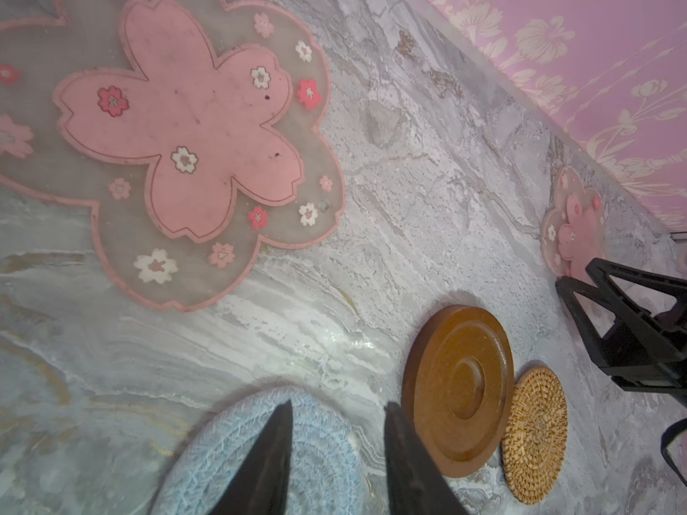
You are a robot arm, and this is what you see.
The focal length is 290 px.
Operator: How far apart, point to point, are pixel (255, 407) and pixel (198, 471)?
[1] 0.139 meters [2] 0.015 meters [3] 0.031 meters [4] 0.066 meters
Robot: [3]
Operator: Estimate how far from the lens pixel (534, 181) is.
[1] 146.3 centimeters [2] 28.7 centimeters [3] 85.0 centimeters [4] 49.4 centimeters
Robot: [2]
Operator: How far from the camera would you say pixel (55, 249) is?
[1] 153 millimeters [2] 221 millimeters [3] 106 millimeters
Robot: [3]
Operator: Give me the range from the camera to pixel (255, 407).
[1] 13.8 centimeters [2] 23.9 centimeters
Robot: [1]
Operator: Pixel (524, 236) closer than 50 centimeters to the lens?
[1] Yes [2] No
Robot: [1]
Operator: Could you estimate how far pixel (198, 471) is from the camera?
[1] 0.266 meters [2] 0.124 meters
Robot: [2]
